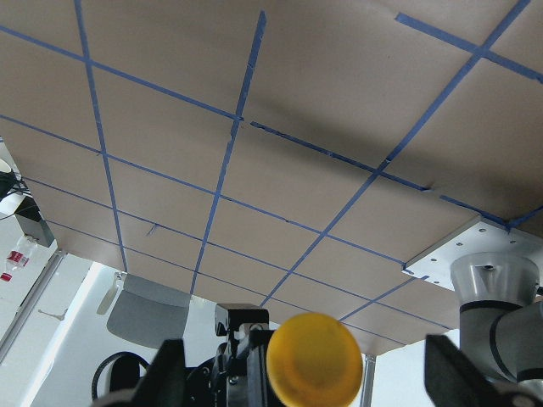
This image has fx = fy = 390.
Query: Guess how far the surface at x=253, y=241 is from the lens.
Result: Around 95.5 cm.
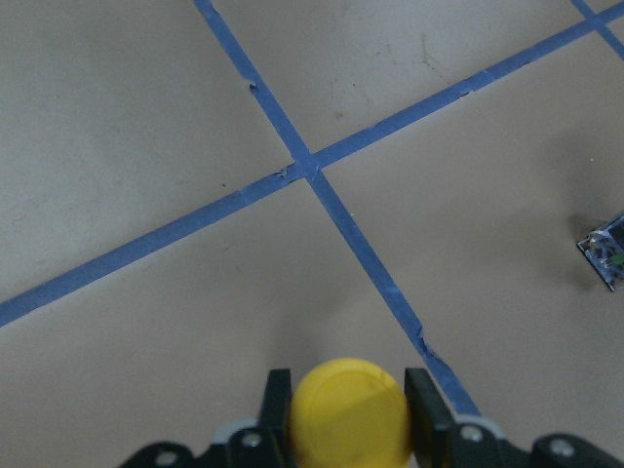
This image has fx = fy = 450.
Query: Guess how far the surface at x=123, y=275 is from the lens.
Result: Around 22.1 cm.
